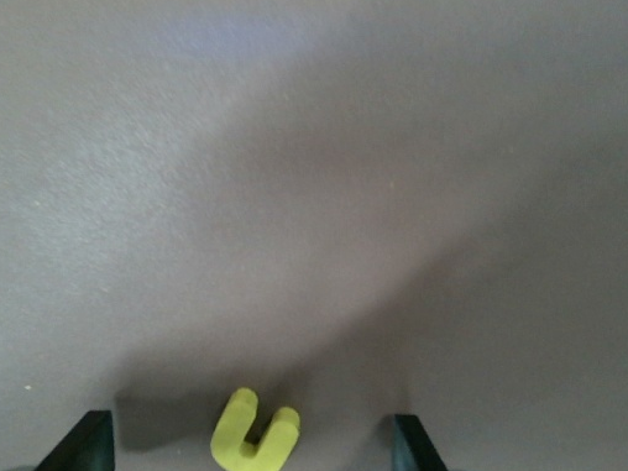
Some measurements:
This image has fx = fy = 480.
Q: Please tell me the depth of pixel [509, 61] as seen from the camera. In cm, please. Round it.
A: It's roughly 13cm from the lens.
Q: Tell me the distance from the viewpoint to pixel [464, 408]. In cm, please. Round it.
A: Roughly 15cm.
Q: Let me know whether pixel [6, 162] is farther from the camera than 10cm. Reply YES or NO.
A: YES
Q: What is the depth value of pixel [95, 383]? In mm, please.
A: I'd estimate 146mm.
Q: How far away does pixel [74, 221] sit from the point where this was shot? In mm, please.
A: It's about 138mm away.
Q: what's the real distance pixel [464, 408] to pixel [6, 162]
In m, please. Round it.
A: About 0.15m.
